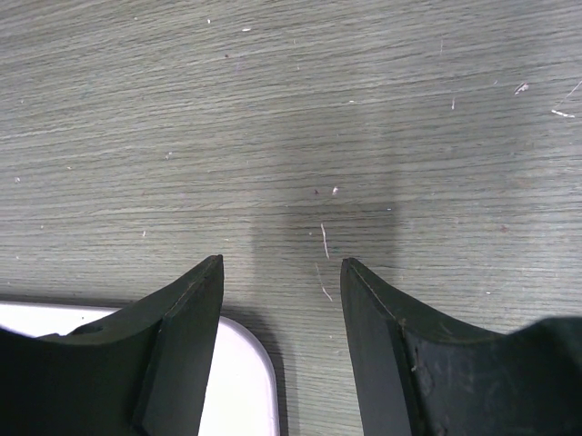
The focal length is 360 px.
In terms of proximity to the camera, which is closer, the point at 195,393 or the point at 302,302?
the point at 195,393

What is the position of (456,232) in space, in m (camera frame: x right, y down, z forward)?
(0.075, 0.005, 0.156)

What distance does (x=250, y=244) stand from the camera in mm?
187

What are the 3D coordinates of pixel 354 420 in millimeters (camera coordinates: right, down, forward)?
(35, 101, 180)

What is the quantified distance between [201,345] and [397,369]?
63mm

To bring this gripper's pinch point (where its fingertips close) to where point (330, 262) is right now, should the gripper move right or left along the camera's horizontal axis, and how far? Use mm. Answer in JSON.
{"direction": "right", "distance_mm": 24}

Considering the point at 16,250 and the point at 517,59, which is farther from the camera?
the point at 16,250

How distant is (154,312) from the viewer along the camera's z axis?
0.285 ft

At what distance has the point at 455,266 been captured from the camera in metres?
0.16

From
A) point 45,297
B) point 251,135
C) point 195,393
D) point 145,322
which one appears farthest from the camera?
point 45,297

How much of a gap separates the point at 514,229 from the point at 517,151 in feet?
0.11

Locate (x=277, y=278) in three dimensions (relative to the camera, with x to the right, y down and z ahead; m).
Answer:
(-0.004, 0.029, 0.184)

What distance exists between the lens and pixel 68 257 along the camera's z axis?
0.740 ft

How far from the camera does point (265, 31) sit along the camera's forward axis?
17.2 centimetres

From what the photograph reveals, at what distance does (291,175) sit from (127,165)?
99 millimetres

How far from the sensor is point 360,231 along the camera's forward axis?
16.9 centimetres

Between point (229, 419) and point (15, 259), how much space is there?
0.590 ft

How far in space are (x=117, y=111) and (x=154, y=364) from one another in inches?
6.84

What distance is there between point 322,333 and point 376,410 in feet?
0.29

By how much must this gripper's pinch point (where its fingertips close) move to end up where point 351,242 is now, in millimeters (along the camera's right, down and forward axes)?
(33, -8, 21)

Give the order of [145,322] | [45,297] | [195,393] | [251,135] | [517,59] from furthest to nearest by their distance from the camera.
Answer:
[45,297] → [251,135] → [517,59] → [195,393] → [145,322]

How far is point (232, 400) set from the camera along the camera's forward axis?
0.641 feet

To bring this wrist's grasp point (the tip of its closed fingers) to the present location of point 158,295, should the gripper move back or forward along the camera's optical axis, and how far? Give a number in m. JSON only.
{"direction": "back", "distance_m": 0.050}

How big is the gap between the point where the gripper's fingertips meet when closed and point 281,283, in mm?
37

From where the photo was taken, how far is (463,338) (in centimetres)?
6.6

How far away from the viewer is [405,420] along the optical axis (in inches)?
2.85

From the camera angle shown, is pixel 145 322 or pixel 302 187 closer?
pixel 145 322
